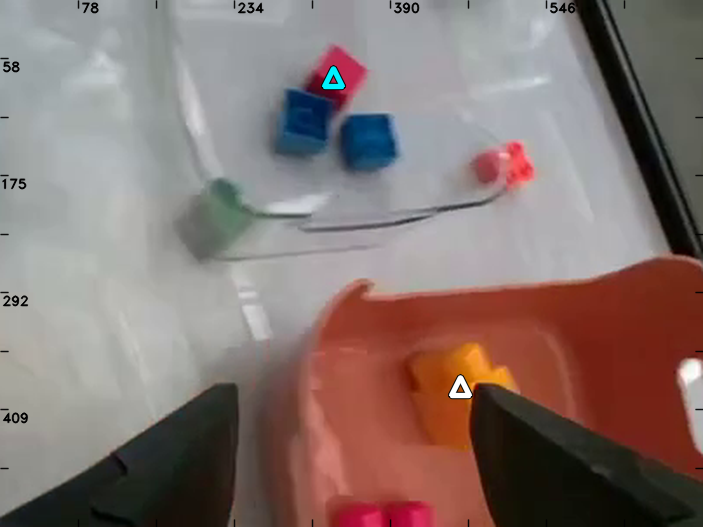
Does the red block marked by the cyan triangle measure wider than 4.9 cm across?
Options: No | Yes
No
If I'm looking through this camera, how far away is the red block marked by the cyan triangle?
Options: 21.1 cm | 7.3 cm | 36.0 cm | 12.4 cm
36.0 cm
